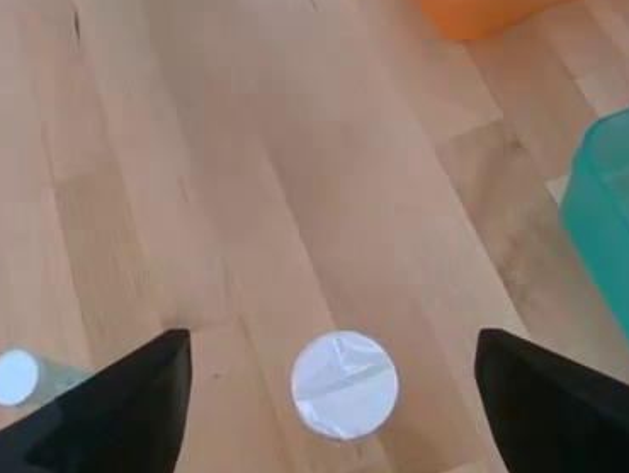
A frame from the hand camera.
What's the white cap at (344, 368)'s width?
4.4 centimeters
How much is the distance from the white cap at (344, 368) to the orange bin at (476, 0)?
23.3 centimeters
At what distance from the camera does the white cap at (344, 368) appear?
23.7 centimeters
